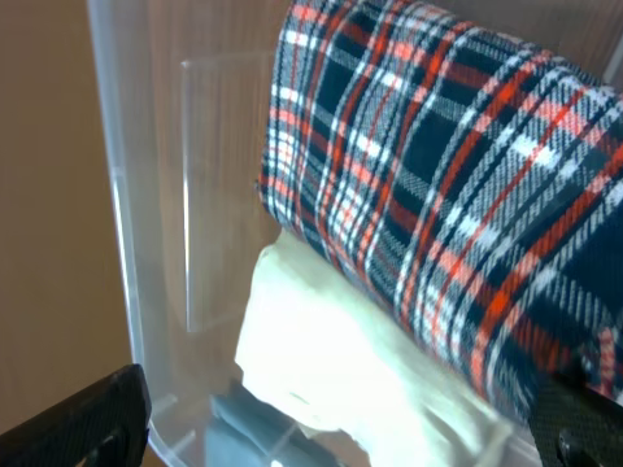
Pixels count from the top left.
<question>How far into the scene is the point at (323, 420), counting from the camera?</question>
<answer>29.3 centimeters</answer>
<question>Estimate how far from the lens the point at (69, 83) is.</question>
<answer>35.0 centimeters</answer>
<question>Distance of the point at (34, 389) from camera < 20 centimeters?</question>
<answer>nope</answer>
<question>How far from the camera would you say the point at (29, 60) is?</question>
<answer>32.3 centimeters</answer>
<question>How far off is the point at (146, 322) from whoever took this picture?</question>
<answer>27.4 centimeters</answer>
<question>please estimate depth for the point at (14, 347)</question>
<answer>41.1 centimeters</answer>
